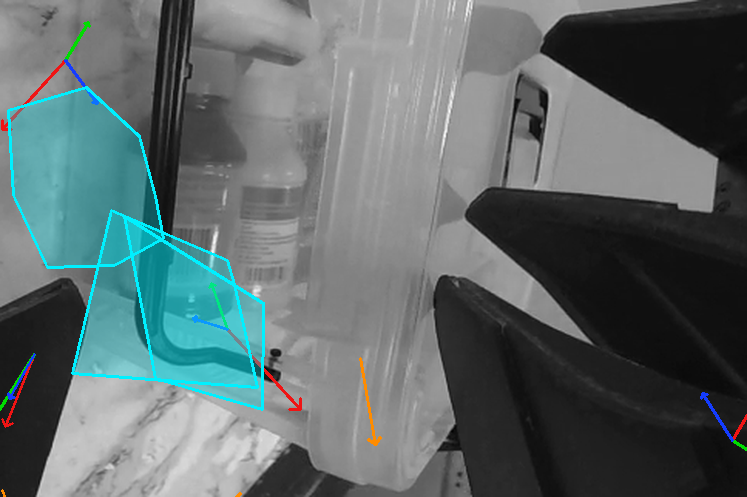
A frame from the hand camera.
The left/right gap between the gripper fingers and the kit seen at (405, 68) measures 1.3 inches to the right.
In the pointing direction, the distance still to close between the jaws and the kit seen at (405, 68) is 1.1 inches.
